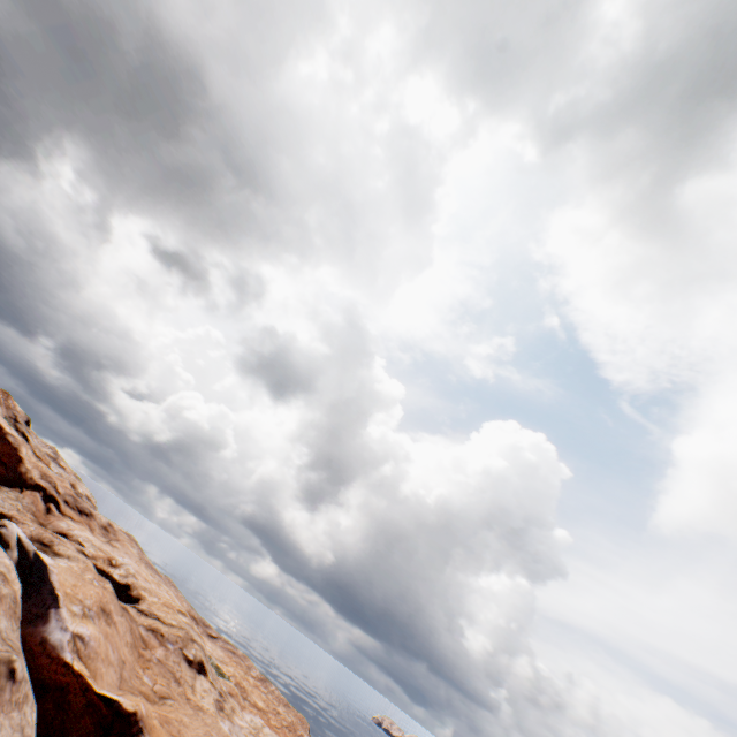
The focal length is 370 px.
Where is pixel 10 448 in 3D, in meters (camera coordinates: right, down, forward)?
(-37.24, 8.33, 38.38)

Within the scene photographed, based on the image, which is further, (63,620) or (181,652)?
(181,652)

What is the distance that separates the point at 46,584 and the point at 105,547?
25190 millimetres

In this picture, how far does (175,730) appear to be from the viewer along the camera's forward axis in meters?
22.6

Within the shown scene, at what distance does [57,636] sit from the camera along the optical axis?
65.0 feet

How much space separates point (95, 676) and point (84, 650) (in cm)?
150

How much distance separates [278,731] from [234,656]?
11.7 metres

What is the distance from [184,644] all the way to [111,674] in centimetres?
1046

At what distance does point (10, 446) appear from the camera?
126 ft

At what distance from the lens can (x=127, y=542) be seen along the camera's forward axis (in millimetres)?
49500

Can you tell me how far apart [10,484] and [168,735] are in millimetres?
31725

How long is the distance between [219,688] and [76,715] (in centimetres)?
1710

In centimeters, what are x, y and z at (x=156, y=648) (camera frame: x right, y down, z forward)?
(-1635, 2158, 2836)

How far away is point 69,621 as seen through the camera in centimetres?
2106

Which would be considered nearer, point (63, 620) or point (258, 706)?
point (63, 620)

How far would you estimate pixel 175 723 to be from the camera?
23.2m

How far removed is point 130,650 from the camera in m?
25.8

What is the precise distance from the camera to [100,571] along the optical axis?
109ft

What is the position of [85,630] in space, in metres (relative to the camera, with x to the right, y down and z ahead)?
(-16.59, 15.37, 21.62)

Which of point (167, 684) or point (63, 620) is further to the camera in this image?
point (167, 684)

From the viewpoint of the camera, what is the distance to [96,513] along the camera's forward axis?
47.4 meters

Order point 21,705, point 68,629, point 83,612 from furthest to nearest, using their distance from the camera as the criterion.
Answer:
point 83,612 > point 68,629 > point 21,705

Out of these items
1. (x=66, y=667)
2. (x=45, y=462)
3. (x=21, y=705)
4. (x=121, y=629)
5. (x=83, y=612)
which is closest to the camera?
(x=21, y=705)
